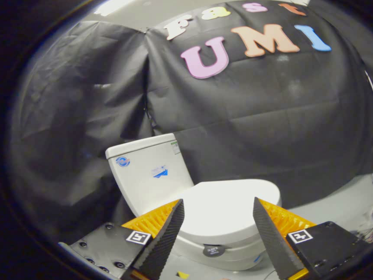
Query: distance from camera to the white tank near (148, 174)?
Result: 55.7 cm
Query: the depth at the point at (114, 108)?
Result: 75.4 cm
Query: Depth reading at the point at (319, 79)?
Result: 40.6 cm
Query: the depth at the point at (277, 77)?
Result: 52.4 cm
Query: Say the depth of the point at (322, 124).
Result: 44.4 cm
Query: The point at (134, 175) and the point at (302, 235): which of them is farther from the lens?
Result: the point at (134, 175)
Query: I'm checking: the point at (269, 166) further than 30 cm from the camera? Reply YES or NO.
Result: YES
